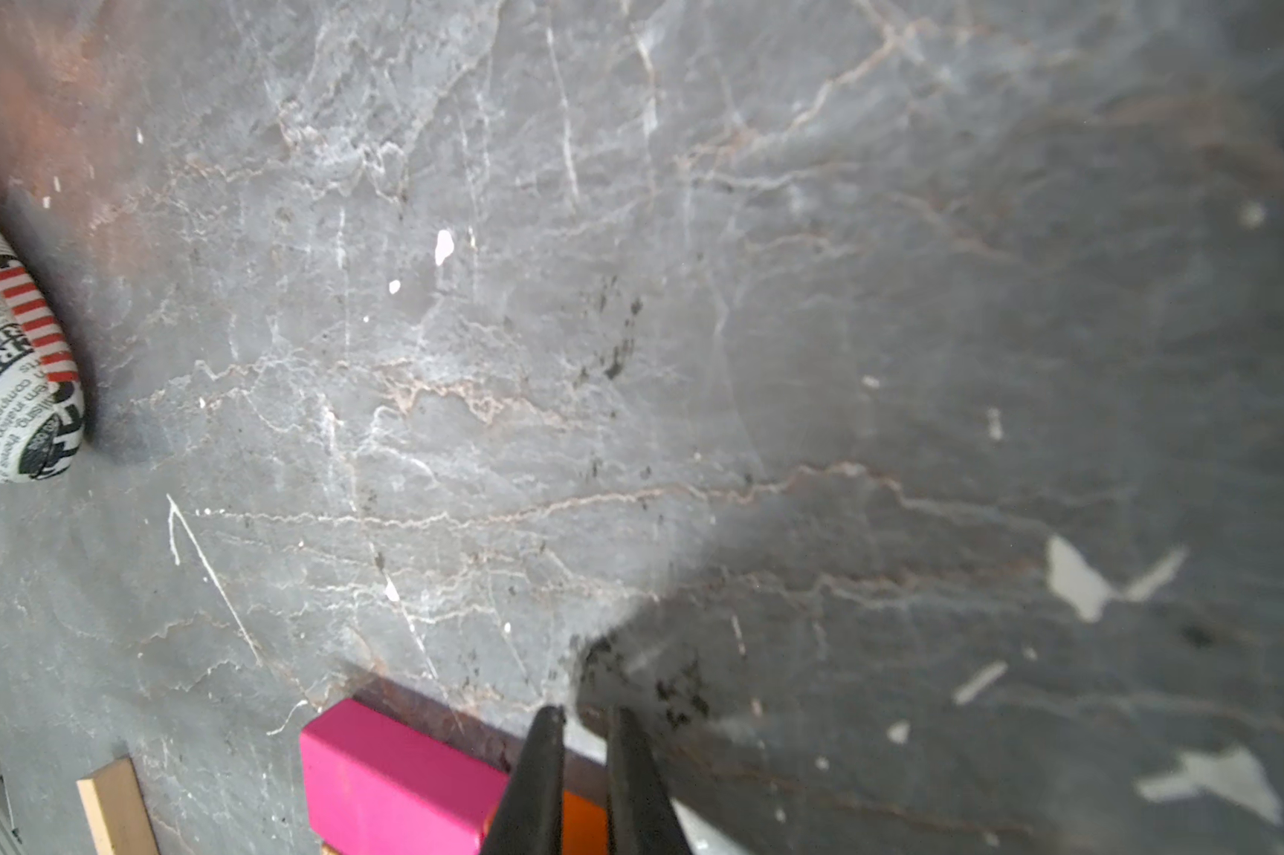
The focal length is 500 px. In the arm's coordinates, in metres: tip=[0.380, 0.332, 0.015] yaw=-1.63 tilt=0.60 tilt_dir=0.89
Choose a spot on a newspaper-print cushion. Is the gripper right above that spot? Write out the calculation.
Newspaper-print cushion: pixel (5, 391)
Going straight down, the gripper lands at: (603, 721)
Offset right in the image ≈ -0.230 m
Offset up in the image ≈ 0.057 m
Image right, in the arm's axes = (cos(yaw), sin(yaw)) = (cos(-1.63), sin(-1.63)) = (-0.059, -0.998)
Image up, in the arm's axes = (-sin(yaw), cos(yaw)) = (0.998, -0.059)
Move = offset right × image right + offset up × image up = -0.230 × (-0.059, -0.998) + 0.057 × (0.998, -0.059) = (0.070, 0.226) m
New position = tip + move = (0.380, 0.332) + (0.070, 0.226) = (0.450, 0.558) m
Length of the move = √(0.070² + 0.226²) = 0.237 m
Lined up (within 0.02 m)? 0.237 ≥ 0.02, so no
